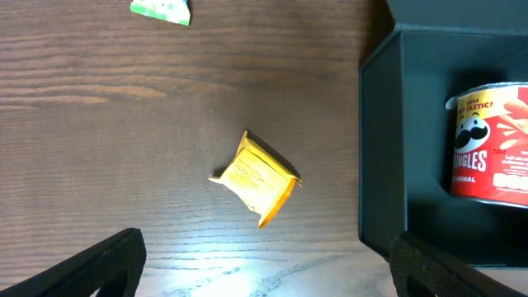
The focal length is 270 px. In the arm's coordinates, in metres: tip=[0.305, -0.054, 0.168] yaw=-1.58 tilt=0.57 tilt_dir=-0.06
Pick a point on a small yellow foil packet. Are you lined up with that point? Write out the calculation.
Small yellow foil packet: at (256, 176)
Where the gripper would land: (258, 204)
Gap right in the image: about -0.003 m
Gap up in the image: about 0.025 m
Image right, in the arm's axes = (cos(yaw), sin(yaw)) = (cos(-1.58), sin(-1.58)) = (-0.009, -1.000)
Image up, in the arm's axes = (-sin(yaw), cos(yaw)) = (1.000, -0.009)
Move = gap right * image right + gap up * image up = -0.003 * (-0.009, -1.000) + 0.025 * (1.000, -0.009) = (0.025, 0.003) m
New position = tip + move = (0.305, -0.054) + (0.025, 0.003) = (0.330, -0.051) m
Length of the move = sqrt(0.025^2 + 0.003^2) = 0.025 m
Lined up (within 0.02 m)? 0.025 >= 0.02, so no
